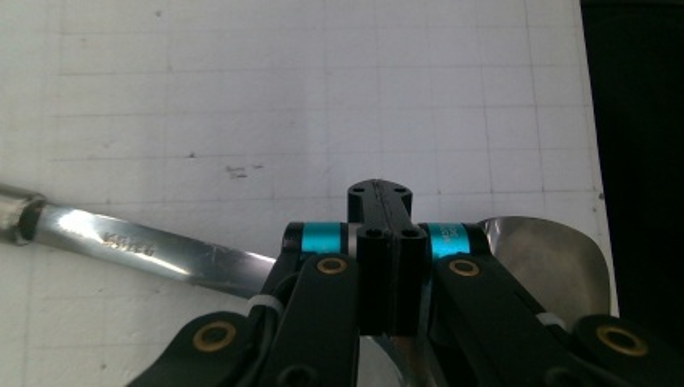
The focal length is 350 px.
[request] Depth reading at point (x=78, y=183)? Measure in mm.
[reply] 148
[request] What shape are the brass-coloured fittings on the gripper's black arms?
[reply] round rings
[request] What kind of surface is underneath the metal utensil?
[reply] a white surface with faint grid lines
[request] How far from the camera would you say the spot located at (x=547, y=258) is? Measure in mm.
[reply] 113
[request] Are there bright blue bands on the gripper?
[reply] yes
